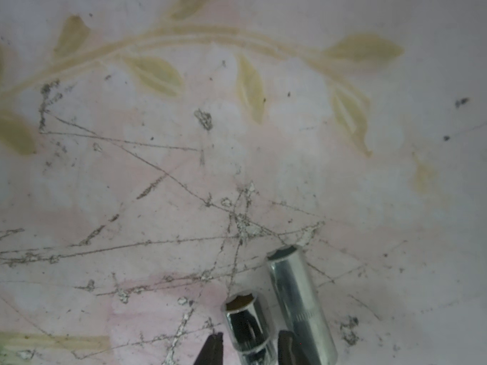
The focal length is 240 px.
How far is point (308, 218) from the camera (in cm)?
10.7
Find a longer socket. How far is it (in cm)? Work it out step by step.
Position in the image: (301, 311)
Endpoints: (284, 316), (319, 304)
Size in pixels = √((319 - 284)² + (316 - 304)²) = 37 px
Real size ≈ 1.5 cm
Depth = focal length × real size / size in pixels = 240 × 1.5 / 37 = 9.7 cm
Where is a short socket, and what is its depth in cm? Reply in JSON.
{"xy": [248, 334], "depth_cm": 10.0}
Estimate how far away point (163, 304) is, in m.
0.120
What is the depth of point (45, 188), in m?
0.120
